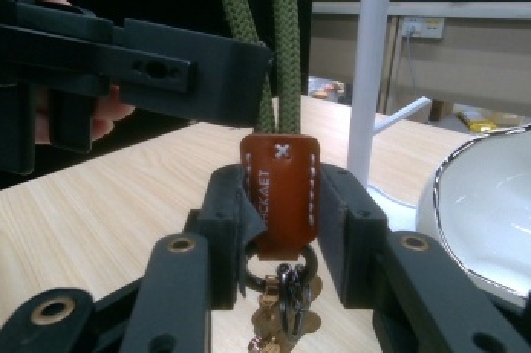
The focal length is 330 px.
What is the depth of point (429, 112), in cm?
205.9
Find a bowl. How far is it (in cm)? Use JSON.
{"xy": [496, 211], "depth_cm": 21.9}
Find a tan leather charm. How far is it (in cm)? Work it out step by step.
Position in the image: (279, 159)
Opposite edges: (280, 135), (280, 259)
Apparent span = 259 - 135 = 124 px
True span ≈ 3.2 cm
Depth = focal length × true span / apparent span = 330 × 3.2 / 124 = 8.5 cm
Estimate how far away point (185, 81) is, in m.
0.079
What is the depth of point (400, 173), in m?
0.383
